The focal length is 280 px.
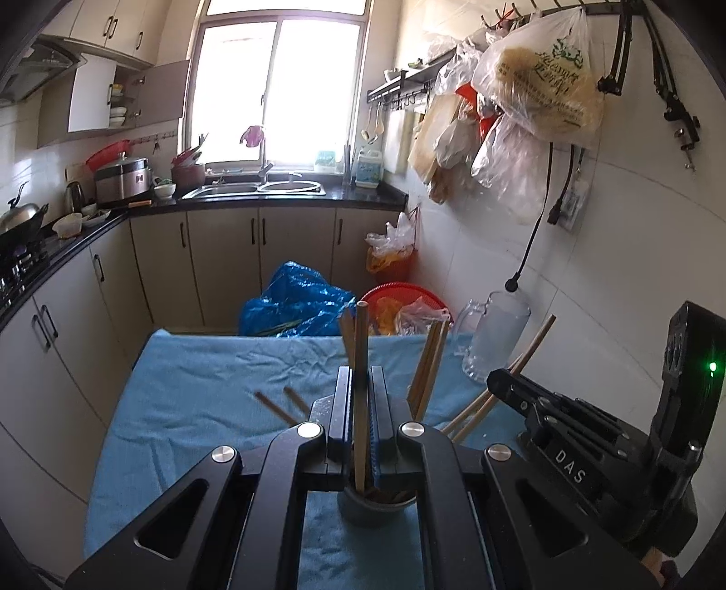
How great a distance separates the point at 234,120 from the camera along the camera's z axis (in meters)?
1.405

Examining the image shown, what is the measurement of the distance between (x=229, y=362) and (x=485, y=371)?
446 millimetres

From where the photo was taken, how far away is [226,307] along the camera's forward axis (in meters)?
1.406

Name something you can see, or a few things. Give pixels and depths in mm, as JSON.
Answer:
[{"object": "chopstick", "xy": [361, 345], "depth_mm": 113}, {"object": "cup", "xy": [377, 511], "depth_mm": 197}]

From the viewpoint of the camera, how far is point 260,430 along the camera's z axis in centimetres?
32.8

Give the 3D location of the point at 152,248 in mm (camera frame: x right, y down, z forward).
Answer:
(-1076, -280, 1122)

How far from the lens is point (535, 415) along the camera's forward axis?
125 mm

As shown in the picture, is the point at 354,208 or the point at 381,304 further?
the point at 354,208

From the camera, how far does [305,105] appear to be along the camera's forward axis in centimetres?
145.8

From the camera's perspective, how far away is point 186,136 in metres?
1.336

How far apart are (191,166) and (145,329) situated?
0.982 metres

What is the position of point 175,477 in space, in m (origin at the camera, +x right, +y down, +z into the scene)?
(-0.228, 0.215, 0.234)

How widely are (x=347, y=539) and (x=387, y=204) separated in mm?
1318

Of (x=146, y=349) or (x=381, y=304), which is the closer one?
(x=146, y=349)

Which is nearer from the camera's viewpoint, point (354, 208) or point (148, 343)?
point (148, 343)

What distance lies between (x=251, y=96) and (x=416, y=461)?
2014 mm

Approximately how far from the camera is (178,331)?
1387 millimetres

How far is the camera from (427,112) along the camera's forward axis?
36.06 inches
